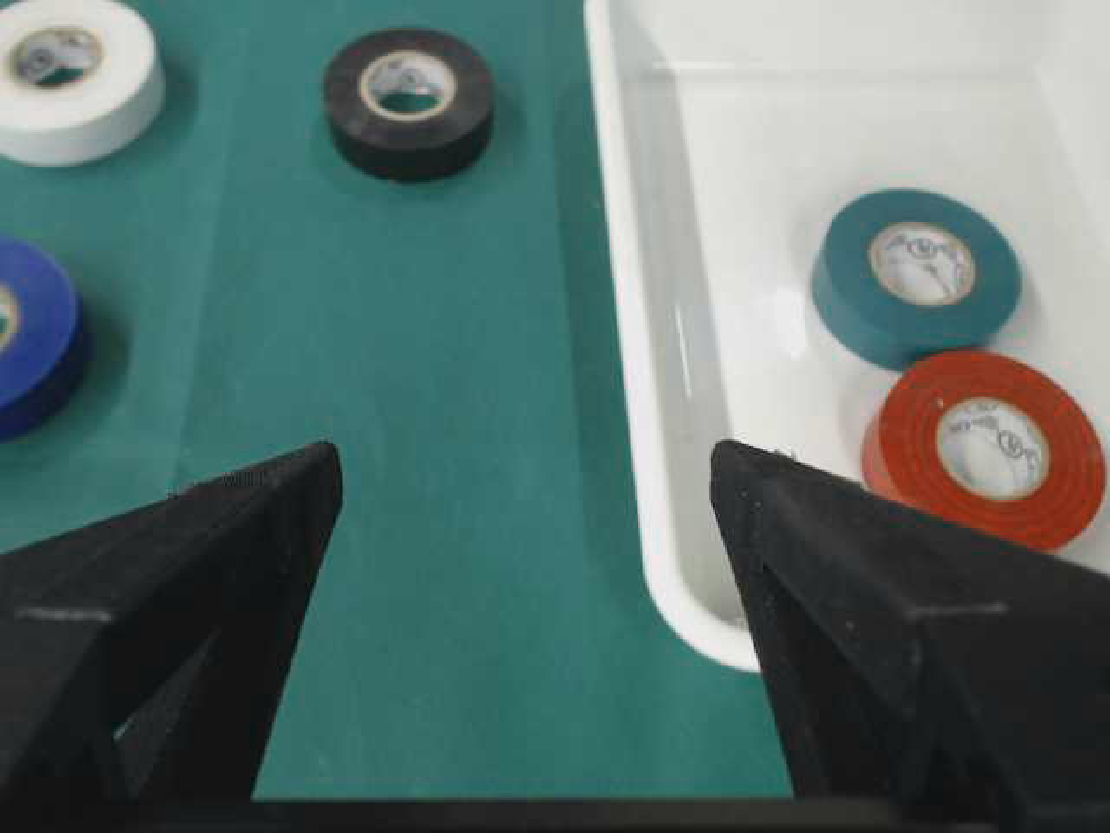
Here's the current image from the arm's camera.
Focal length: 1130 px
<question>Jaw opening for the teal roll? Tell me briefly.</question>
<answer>Roughly 7.4 cm.</answer>
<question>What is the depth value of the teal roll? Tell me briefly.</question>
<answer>It's 39.2 cm away.</answer>
